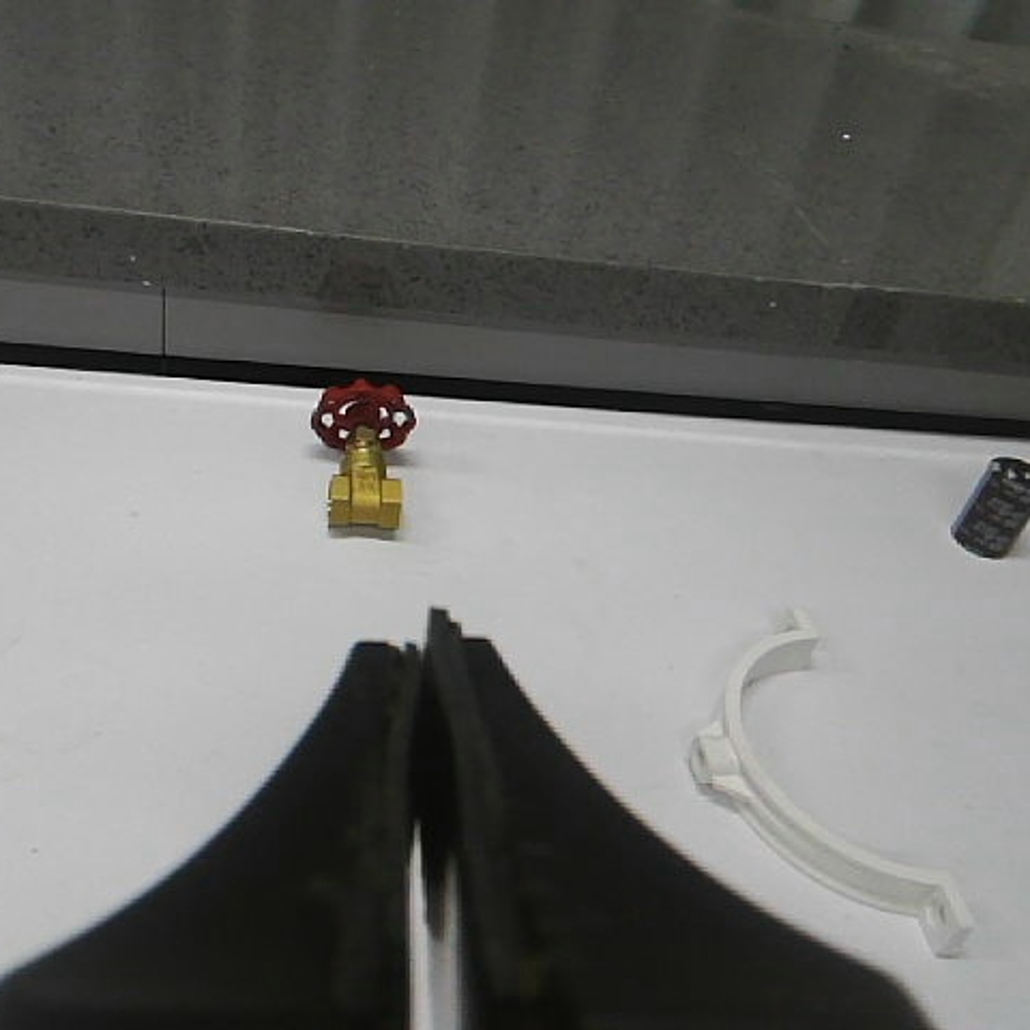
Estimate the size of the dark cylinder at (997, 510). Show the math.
True size ≈ 5.2 cm
Edges: (972, 552), (1026, 465)
Size in the image = √((1026 - 972)² + (552 - 465)²) = 102 px
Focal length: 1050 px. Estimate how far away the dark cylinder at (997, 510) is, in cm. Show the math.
Distance = focal length · true size / size in the image = 1050 · 5.2 / 102 = 53.5 cm
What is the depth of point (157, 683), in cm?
41.3
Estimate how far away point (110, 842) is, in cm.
35.7
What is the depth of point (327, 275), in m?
0.54
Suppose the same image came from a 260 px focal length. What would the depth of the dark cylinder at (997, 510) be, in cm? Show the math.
Distance = focal length · true size / size in the image = 260 · 5.2 / 102 = 13.3 cm
